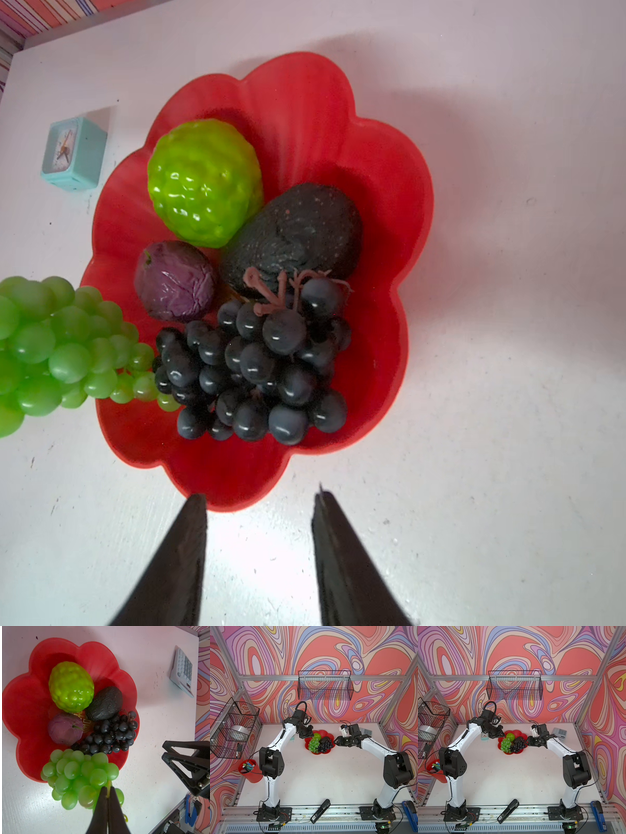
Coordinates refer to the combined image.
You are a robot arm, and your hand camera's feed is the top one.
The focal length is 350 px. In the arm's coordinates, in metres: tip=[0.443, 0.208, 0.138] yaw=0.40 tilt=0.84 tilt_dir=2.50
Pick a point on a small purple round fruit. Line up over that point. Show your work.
Small purple round fruit: at (176, 281)
Going straight down, the gripper lands at: (372, 455)
Error right in the picture ≈ -0.111 m
Error up in the picture ≈ 0.100 m
Picture right, in the arm's axes = (cos(yaw), sin(yaw)) = (cos(0.40), sin(0.40)) = (0.921, 0.389)
Picture up, in the arm's axes = (-sin(yaw), cos(yaw)) = (-0.389, 0.921)
Move = error right × picture right + error up × picture up = -0.111 × (0.921, 0.389) + 0.100 × (-0.389, 0.921) = (-0.141, 0.049) m
Target = tip + move = (0.443, 0.208) + (-0.141, 0.049) = (0.302, 0.257) m
Length of the move = √((-0.141)² + 0.049²) = 0.149 m
Lined up to begin with (within 0.02 m)? 0.149 ≥ 0.02, so no
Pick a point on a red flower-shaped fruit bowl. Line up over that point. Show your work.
Red flower-shaped fruit bowl: at (389, 217)
Going straight down, the gripper lands at: (372, 455)
Error right in the picture ≈ 0.025 m
Error up in the picture ≈ 0.115 m
Picture right, in the arm's axes = (cos(yaw), sin(yaw)) = (cos(0.40), sin(0.40)) = (0.921, 0.389)
Picture up, in the arm's axes = (-sin(yaw), cos(yaw)) = (-0.389, 0.921)
Move = error right × picture right + error up × picture up = 0.025 × (0.921, 0.389) + 0.115 × (-0.389, 0.921) = (-0.022, 0.116) m
Target = tip + move = (0.443, 0.208) + (-0.022, 0.116) = (0.421, 0.324) m
Length of the move = √((-0.022)² + 0.116²) = 0.118 m
Lined up to begin with (within 0.02 m)? 0.118 ≥ 0.02, so no
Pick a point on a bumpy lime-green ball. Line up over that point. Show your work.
Bumpy lime-green ball: at (205, 180)
Going straight down, the gripper lands at: (372, 455)
Error right in the picture ≈ -0.075 m
Error up in the picture ≈ 0.149 m
Picture right, in the arm's axes = (cos(yaw), sin(yaw)) = (cos(0.40), sin(0.40)) = (0.921, 0.389)
Picture up, in the arm's axes = (-sin(yaw), cos(yaw)) = (-0.389, 0.921)
Move = error right × picture right + error up × picture up = -0.075 × (0.921, 0.389) + 0.149 × (-0.389, 0.921) = (-0.127, 0.108) m
Target = tip + move = (0.443, 0.208) + (-0.127, 0.108) = (0.316, 0.316) m
Length of the move = √((-0.127)² + 0.108²) = 0.167 m
Lined up to begin with (within 0.02 m)? 0.167 ≥ 0.02, so no
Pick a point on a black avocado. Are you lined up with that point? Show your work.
Black avocado: at (293, 232)
Going straight down, the gripper lands at: (372, 455)
Error right in the picture ≈ -0.024 m
Error up in the picture ≈ 0.111 m
Picture right, in the arm's axes = (cos(yaw), sin(yaw)) = (cos(0.40), sin(0.40)) = (0.921, 0.389)
Picture up, in the arm's axes = (-sin(yaw), cos(yaw)) = (-0.389, 0.921)
Move = error right × picture right + error up × picture up = -0.024 × (0.921, 0.389) + 0.111 × (-0.389, 0.921) = (-0.065, 0.093) m
Target = tip + move = (0.443, 0.208) + (-0.065, 0.093) = (0.378, 0.301) m
Length of the move = √((-0.065)² + 0.093²) = 0.113 m
Lined up (within 0.02 m)? 0.113 ≥ 0.02, so no
